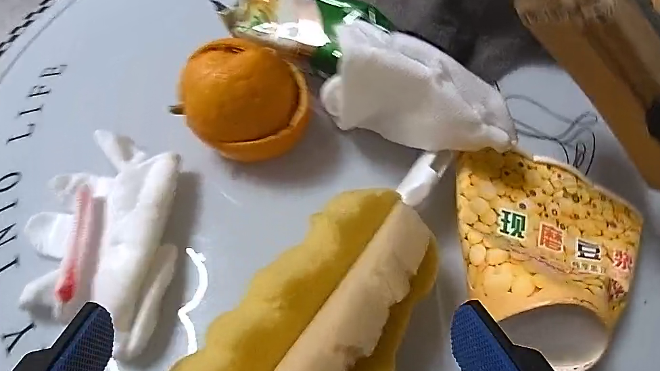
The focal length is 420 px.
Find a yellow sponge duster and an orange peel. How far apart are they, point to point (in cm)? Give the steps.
Yellow sponge duster: pixel (316, 332), depth ≈ 11.0 cm
Orange peel: pixel (242, 102), depth ≈ 17.3 cm
Offset across the image ≈ 8.2 cm
Depth offset = 17.3 − 11.0 = 6.3 cm
Straight-line distance = √(offset across the image² + depth offset²) = √(8.2² + 6.3²) = 10.3 cm
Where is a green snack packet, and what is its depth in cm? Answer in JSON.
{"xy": [303, 21], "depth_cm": 18.6}
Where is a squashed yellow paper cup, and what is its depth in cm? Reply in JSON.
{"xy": [546, 237], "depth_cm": 13.7}
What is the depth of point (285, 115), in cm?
18.2
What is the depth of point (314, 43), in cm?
18.6
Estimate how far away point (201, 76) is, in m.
0.175
